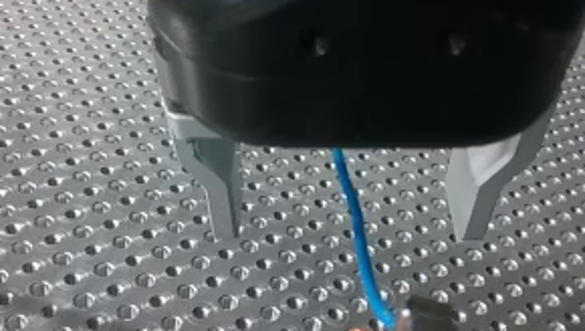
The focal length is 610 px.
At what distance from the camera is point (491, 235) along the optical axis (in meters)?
0.361

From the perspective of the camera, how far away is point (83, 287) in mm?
278

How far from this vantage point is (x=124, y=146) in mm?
369

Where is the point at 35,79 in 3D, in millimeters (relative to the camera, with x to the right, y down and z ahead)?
(-170, -57, 411)

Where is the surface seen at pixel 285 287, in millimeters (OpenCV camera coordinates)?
(-3, 61, 302)

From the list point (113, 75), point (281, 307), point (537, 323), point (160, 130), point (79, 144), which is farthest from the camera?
point (113, 75)

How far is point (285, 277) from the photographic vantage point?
0.304 meters

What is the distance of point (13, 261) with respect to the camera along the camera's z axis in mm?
283

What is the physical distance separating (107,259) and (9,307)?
0.048m

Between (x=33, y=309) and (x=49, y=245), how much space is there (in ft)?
0.129

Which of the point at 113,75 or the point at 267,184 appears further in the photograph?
the point at 113,75

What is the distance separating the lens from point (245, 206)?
13.64 inches

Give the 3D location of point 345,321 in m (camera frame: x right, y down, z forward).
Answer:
(0.025, 0.074, 0.287)

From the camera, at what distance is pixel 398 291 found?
316 mm

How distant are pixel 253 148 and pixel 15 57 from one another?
18.3cm

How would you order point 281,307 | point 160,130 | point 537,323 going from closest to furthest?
point 281,307 → point 537,323 → point 160,130

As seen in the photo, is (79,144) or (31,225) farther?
(79,144)

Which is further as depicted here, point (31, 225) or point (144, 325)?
point (31, 225)

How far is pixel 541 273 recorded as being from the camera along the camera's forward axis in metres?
0.346

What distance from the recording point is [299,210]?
0.353m

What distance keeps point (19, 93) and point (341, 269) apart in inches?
9.26

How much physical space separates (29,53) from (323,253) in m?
0.264

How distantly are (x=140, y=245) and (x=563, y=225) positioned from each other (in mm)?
258
